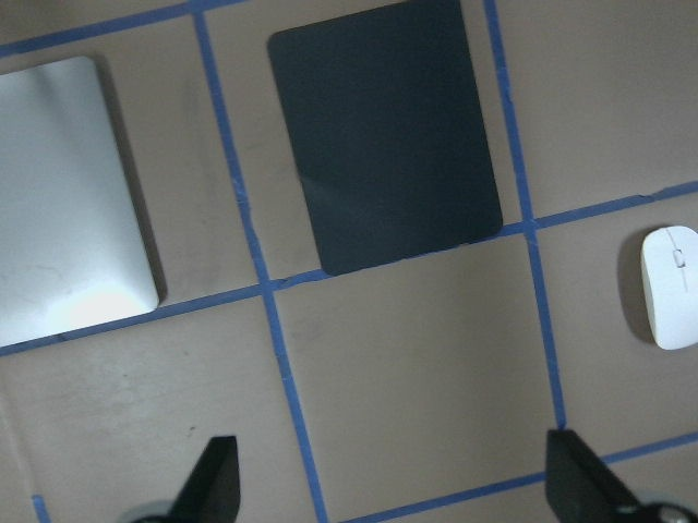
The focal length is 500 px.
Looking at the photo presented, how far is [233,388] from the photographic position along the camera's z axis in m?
0.452

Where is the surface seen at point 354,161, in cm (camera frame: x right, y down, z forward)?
(-0.1, -8.2, 43.0)

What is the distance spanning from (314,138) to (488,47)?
16.6cm

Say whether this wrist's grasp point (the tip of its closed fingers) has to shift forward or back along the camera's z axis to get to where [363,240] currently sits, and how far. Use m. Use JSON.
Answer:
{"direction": "forward", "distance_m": 0.281}

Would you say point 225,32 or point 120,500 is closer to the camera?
point 225,32

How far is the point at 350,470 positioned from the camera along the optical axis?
470mm

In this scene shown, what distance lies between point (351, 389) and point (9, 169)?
34.3 cm

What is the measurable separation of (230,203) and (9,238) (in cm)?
18.4

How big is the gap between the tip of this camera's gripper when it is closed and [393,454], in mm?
336

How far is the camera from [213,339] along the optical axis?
0.445m

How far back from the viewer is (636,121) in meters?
0.443

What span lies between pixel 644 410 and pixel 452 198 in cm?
27.9

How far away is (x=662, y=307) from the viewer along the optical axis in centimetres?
46.0

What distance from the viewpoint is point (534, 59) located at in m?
0.429

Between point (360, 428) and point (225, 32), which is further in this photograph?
point (360, 428)

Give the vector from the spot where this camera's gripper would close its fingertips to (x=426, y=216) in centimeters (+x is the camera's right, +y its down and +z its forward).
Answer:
(5.2, -9.7, 28.1)

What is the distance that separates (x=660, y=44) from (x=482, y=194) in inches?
7.92

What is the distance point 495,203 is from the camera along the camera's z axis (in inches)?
17.44

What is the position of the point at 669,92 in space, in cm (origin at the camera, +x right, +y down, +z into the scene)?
(27.5, -14.6, 44.1)

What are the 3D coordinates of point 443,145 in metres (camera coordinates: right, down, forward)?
(0.075, -0.097, 0.433)

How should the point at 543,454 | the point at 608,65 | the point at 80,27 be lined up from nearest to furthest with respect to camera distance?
the point at 80,27 < the point at 608,65 < the point at 543,454

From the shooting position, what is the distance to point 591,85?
43.6 centimetres

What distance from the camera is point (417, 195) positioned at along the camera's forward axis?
43.7 centimetres

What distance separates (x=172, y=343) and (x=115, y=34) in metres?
0.262

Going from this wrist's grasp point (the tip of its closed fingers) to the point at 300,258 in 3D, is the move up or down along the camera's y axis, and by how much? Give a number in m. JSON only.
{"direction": "up", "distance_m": 0.059}

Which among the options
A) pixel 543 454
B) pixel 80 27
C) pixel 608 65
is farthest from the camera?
pixel 543 454
